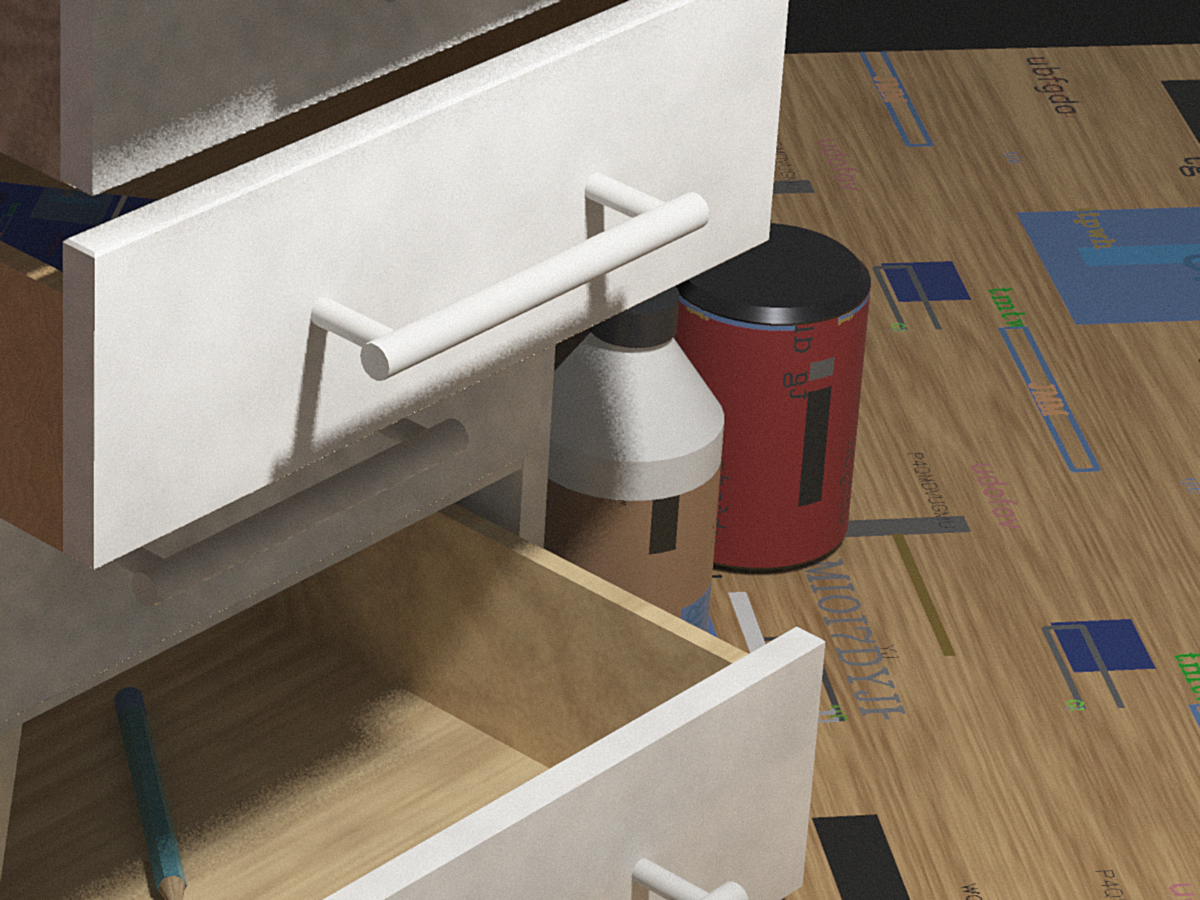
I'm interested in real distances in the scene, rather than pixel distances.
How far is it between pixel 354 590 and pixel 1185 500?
35.2cm

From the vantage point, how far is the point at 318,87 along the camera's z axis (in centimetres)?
127.7

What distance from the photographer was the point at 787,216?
2003 millimetres

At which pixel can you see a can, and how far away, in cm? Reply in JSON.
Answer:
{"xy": [781, 392], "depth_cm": 171.1}

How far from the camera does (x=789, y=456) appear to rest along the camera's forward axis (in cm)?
172.6

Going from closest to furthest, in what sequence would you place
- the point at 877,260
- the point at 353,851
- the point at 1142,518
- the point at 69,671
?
1. the point at 69,671
2. the point at 353,851
3. the point at 1142,518
4. the point at 877,260

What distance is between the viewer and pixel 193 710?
1.62 metres

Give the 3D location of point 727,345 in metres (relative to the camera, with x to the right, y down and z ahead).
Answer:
(0.045, -0.037, 1.705)

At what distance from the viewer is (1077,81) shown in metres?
2.13

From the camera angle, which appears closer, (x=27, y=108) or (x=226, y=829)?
(x=27, y=108)

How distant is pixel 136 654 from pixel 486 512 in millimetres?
178

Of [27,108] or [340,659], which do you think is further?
[340,659]

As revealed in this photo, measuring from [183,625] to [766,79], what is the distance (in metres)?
0.24

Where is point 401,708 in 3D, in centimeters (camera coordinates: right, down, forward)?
(-6.7, 8.8, 163.4)

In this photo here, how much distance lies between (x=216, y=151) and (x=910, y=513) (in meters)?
0.40

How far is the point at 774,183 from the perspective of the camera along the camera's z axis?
6.655ft

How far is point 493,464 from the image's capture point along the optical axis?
1.55 m

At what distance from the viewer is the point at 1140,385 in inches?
74.53
